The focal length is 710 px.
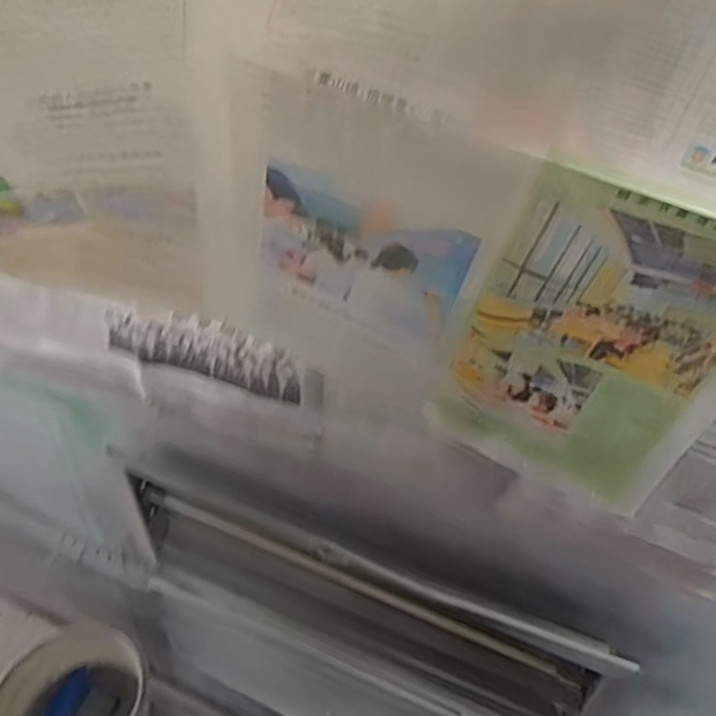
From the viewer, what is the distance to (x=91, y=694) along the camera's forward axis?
1.46 m

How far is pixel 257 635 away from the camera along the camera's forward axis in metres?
1.19

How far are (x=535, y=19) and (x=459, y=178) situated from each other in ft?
0.31

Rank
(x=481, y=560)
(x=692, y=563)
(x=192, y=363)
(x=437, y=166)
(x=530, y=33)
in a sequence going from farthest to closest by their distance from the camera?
(x=481, y=560), (x=192, y=363), (x=692, y=563), (x=437, y=166), (x=530, y=33)

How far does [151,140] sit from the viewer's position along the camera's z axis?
18.14 inches

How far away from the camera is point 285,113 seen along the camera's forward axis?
439 mm

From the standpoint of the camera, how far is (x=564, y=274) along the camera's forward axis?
460 millimetres

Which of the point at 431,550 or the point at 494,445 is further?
the point at 431,550

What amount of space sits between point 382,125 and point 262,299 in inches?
8.79

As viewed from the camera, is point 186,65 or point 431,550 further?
point 431,550

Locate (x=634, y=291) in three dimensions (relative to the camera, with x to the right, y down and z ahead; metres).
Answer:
(0.179, -0.043, 0.460)

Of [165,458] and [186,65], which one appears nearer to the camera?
[186,65]

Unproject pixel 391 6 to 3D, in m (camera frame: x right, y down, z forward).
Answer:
(0.017, -0.184, 0.375)

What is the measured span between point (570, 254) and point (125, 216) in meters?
0.33

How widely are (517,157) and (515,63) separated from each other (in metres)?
0.05

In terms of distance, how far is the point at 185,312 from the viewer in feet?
2.22

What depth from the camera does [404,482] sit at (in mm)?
782

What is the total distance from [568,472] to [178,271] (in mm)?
369

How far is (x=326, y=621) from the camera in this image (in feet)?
3.63

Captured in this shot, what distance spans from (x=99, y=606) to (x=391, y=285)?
126.0 centimetres

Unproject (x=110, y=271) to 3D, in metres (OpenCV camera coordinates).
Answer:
(-0.214, -0.075, 0.622)

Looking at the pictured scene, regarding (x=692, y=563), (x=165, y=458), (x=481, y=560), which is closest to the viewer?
(x=692, y=563)

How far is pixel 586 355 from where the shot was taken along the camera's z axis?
0.51m
